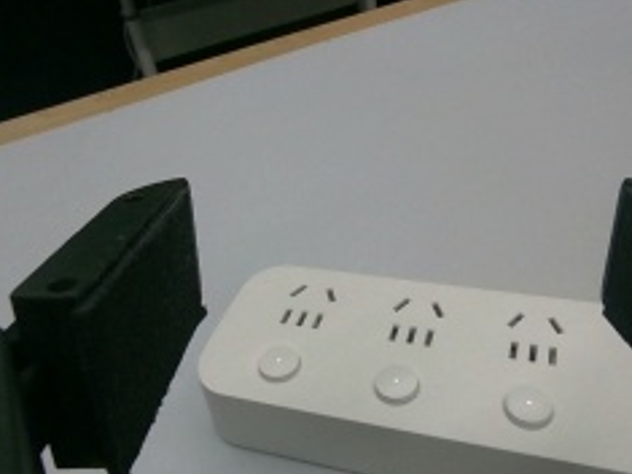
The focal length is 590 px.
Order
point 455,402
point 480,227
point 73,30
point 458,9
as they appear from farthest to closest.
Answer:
point 73,30 → point 458,9 → point 480,227 → point 455,402

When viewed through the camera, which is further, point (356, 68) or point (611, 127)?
point (356, 68)

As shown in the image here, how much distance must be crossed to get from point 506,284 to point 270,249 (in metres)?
0.122

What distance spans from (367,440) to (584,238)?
6.40 inches

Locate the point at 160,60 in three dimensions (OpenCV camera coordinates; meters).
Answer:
(-0.438, -0.499, 1.698)

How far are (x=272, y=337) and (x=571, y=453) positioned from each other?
108 millimetres

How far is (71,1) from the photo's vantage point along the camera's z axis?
1587 millimetres

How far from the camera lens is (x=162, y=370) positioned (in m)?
0.097

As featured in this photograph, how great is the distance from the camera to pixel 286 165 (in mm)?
378

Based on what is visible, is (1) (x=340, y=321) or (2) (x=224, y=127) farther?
(2) (x=224, y=127)

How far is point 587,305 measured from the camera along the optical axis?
0.206 m

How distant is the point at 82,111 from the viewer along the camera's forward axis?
20.25 inches

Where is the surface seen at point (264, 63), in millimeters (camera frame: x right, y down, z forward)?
(-44, -155, 528)

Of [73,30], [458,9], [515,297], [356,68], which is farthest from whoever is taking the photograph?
[73,30]

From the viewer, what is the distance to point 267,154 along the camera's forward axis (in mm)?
392

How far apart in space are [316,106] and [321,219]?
5.83 inches

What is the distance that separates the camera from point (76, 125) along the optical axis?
47.2cm

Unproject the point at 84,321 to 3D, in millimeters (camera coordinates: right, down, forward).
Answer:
(-28, 10, 74)

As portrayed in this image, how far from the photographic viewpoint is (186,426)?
22.8cm

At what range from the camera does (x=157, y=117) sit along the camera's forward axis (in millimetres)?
466

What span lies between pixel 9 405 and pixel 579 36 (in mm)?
535

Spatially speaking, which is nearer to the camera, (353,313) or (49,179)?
(353,313)

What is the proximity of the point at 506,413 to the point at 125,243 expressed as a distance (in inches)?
5.31
